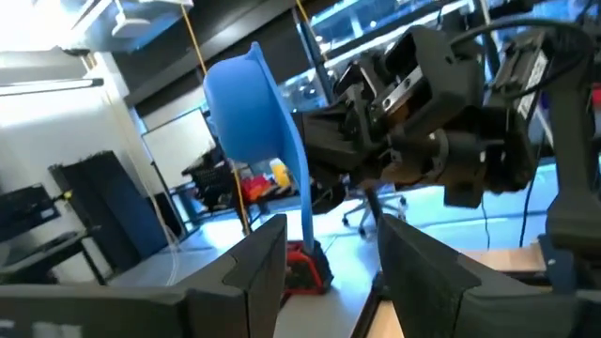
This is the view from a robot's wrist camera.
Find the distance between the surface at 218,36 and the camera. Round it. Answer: 12 feet
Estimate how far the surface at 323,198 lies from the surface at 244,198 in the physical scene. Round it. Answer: 7 feet
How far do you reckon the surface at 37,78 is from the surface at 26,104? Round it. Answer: 1 foot
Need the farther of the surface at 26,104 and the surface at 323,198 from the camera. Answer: the surface at 26,104
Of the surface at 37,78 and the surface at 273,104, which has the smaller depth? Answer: the surface at 273,104
